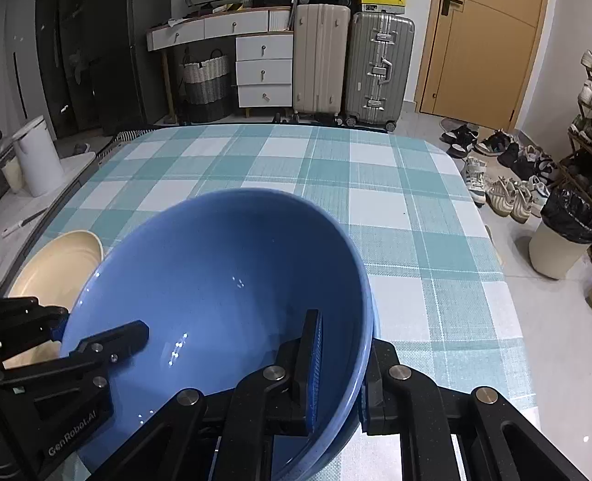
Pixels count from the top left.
Operator: Find any bin. Give the pixel, then the depth in meters.
Robot: (562, 235), 0.63 m
Operator: Looking at this photo, what's the depth of the scale @ (244, 228)?
Robot: No scale visible.
Operator: Do you have the blue bowls in sight?
Robot: Yes.
